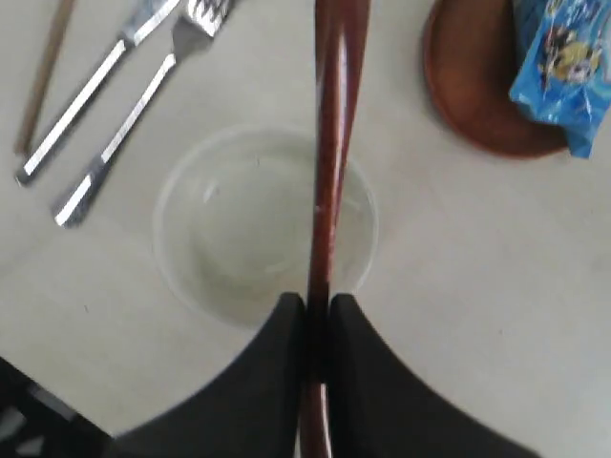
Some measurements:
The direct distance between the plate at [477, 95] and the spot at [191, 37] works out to 0.203 meters.
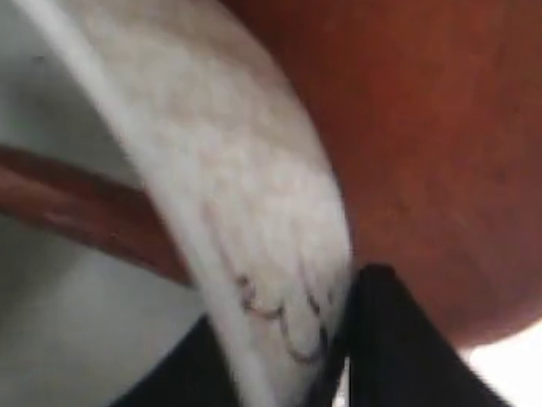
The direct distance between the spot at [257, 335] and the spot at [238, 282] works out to 0.006 meters.
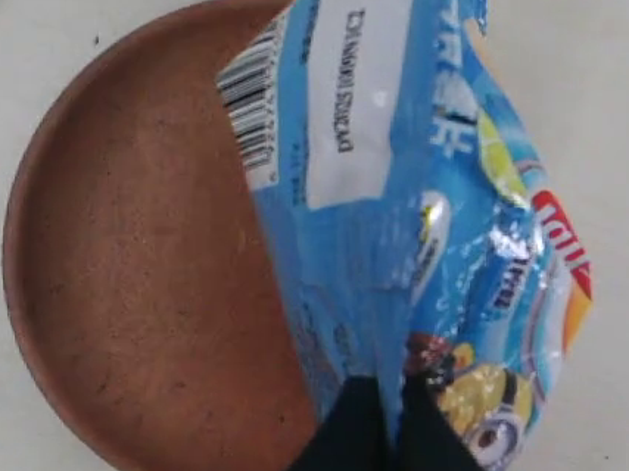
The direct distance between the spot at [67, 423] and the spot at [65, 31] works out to 0.107 meters.
